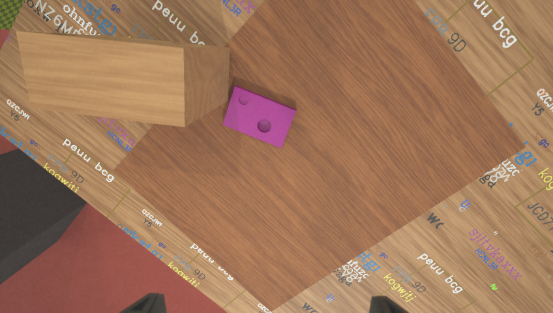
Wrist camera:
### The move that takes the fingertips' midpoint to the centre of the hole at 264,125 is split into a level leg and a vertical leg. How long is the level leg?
About 4.8 cm.

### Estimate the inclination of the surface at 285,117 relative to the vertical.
About 90 deg.

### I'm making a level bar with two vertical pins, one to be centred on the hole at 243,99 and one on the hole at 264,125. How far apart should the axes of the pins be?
About 4.2 cm.

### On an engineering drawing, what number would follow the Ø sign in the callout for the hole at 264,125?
About 1.8 cm.

